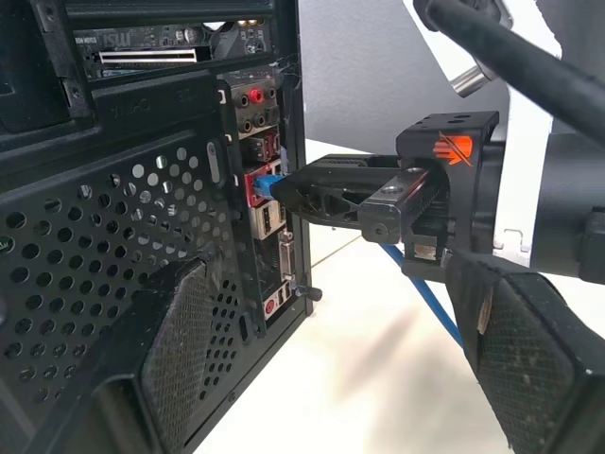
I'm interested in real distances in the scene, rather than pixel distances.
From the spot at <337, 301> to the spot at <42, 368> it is 21.8 cm.
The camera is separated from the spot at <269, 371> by 25.1 cm.
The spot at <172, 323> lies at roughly 6.9 cm from the camera.
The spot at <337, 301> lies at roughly 30.7 cm from the camera.
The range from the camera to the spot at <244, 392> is 23.8 cm.
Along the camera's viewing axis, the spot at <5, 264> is 10.6 cm out.
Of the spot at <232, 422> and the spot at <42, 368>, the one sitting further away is the spot at <232, 422>.
